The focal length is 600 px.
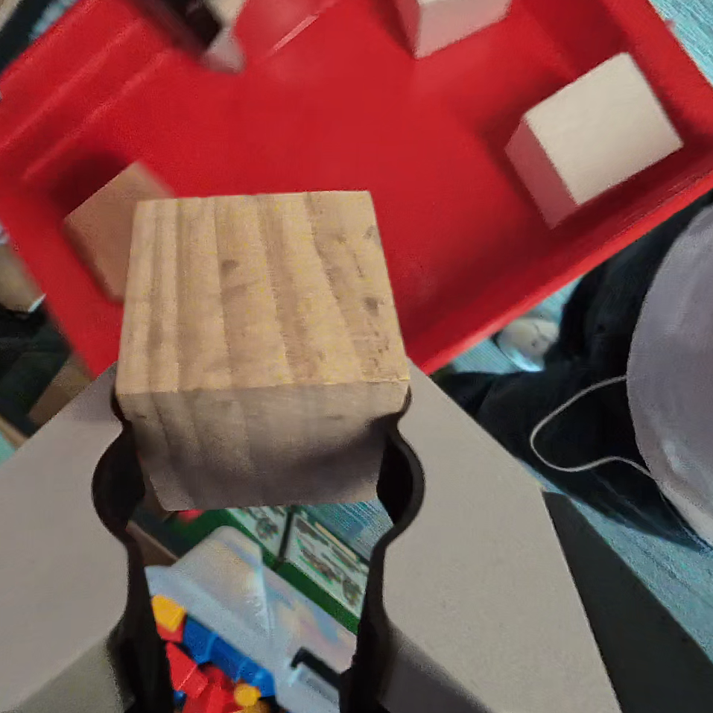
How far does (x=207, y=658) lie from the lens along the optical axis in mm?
589

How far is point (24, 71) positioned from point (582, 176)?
254 mm

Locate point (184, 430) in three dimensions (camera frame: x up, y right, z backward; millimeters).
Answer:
(-14, -33, -108)

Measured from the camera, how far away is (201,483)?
0.120 m

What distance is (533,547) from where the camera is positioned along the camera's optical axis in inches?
3.33

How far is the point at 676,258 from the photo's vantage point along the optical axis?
19.21 inches

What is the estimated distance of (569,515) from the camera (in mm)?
91

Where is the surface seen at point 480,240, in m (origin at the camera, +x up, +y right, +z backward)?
(0.060, 0.063, -0.347)

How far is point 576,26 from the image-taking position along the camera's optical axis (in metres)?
0.328

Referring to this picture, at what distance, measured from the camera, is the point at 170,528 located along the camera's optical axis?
34.95 inches

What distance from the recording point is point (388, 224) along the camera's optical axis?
35.0cm

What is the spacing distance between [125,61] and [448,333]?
7.99 inches

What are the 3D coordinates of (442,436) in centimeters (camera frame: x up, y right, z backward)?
(-1.5, 1.4, -10.6)

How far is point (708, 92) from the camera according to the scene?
0.982ft
